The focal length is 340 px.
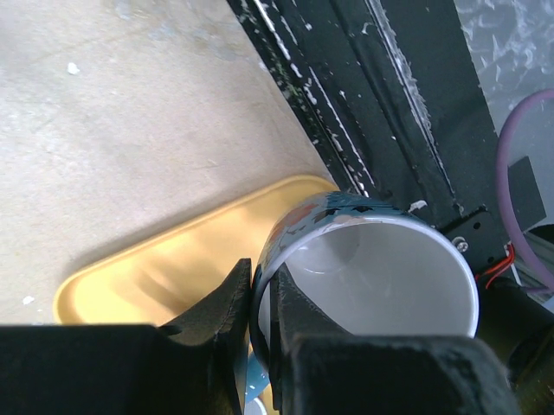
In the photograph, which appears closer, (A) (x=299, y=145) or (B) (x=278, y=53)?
(B) (x=278, y=53)

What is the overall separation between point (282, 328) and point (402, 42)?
0.699 ft

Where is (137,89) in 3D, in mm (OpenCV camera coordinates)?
(-88, -74, 205)

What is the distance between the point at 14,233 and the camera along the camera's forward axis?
0.220 m

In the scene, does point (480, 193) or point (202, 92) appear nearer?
point (202, 92)

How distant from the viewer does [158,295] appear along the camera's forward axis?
0.830 ft

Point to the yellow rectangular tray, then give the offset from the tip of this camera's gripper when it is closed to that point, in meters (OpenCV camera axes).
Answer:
(165, 269), offset (-0.077, 0.018, 0.099)

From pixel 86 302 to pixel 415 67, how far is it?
0.933ft

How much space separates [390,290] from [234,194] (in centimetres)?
12.5

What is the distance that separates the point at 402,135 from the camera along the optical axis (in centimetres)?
24.3

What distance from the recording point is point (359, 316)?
17.6cm

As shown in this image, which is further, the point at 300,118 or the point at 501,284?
the point at 501,284

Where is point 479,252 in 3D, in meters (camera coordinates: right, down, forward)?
(0.177, 0.038, 0.297)

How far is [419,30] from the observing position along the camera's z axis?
0.217 metres

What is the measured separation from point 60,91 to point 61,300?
0.139 m

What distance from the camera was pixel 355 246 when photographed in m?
0.209

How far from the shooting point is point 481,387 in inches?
1.20

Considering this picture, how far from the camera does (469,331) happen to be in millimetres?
126

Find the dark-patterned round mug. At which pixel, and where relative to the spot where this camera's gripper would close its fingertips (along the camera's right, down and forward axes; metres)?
[381,269], offset (0.062, 0.007, 0.033)
